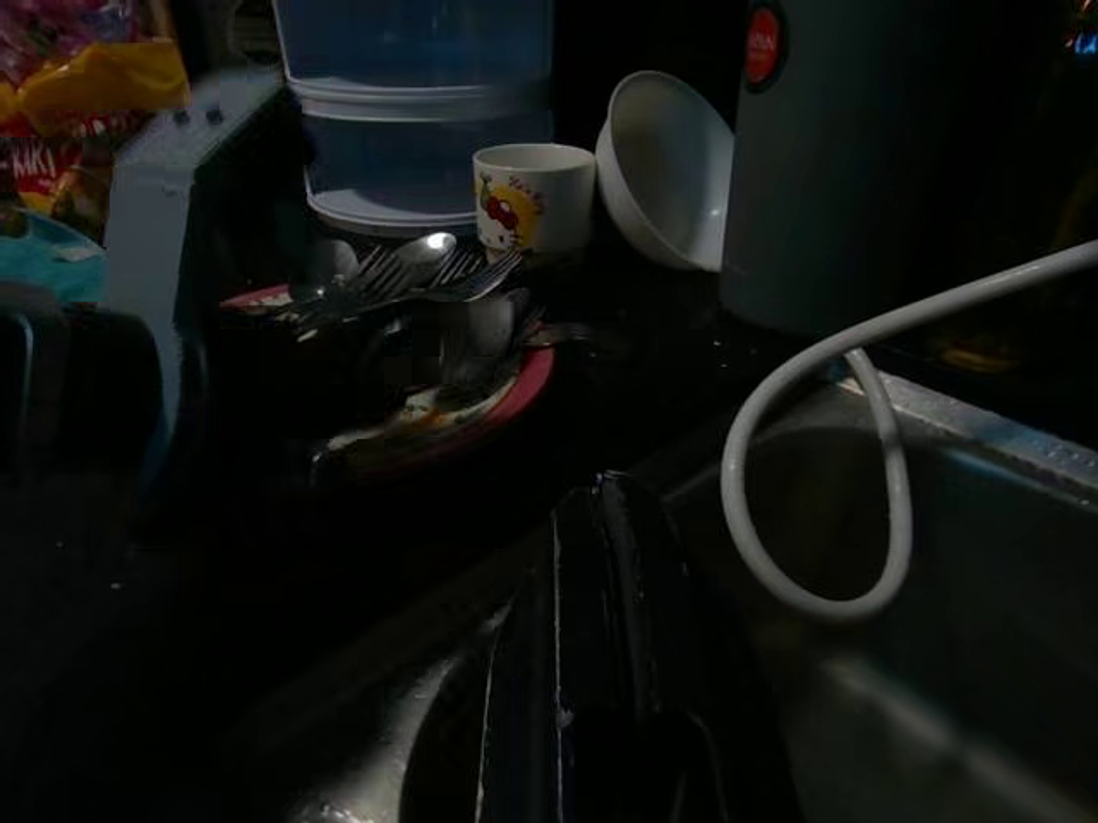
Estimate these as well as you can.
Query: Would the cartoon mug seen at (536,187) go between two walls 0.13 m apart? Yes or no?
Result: yes
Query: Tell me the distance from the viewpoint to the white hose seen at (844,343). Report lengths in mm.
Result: 325 mm
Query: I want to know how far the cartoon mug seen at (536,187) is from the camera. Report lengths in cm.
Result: 44 cm
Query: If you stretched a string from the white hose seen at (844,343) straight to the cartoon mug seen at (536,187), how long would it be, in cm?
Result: 22 cm
